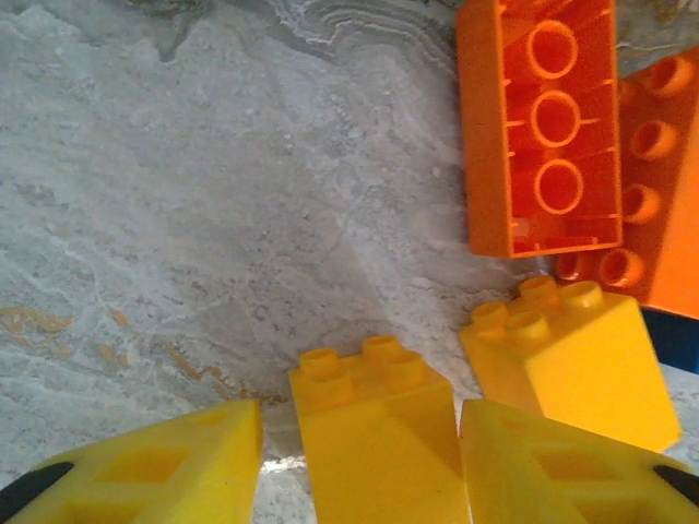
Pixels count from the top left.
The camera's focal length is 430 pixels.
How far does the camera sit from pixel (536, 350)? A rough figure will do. 9 cm.
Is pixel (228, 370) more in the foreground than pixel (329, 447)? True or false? False.
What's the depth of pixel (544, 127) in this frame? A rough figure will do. 10 cm.
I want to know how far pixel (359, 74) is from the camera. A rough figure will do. 11 cm.
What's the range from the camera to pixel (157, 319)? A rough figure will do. 10 cm.
